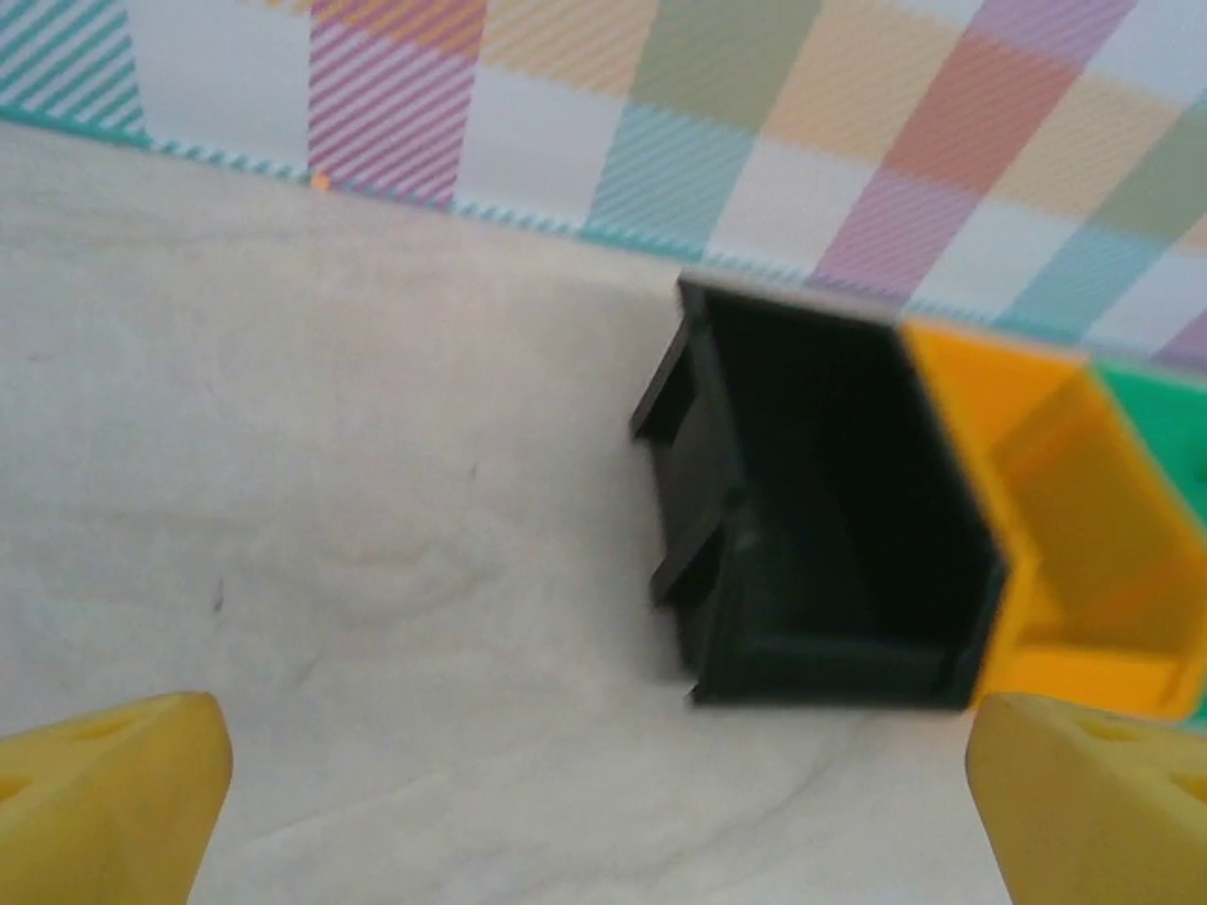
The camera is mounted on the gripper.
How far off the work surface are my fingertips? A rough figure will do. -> 18 cm.
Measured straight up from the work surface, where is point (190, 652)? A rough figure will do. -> 0 cm.
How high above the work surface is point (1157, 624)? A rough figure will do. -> 5 cm.
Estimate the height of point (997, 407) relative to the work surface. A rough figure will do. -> 5 cm.
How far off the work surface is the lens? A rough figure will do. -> 27 cm.
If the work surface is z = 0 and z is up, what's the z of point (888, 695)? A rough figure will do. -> 3 cm.
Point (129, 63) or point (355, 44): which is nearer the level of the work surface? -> Point (129, 63).
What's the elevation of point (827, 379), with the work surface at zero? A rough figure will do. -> 4 cm.
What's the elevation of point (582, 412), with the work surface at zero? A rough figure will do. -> 0 cm.
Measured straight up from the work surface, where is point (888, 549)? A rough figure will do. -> 3 cm.
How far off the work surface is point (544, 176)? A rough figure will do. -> 2 cm.
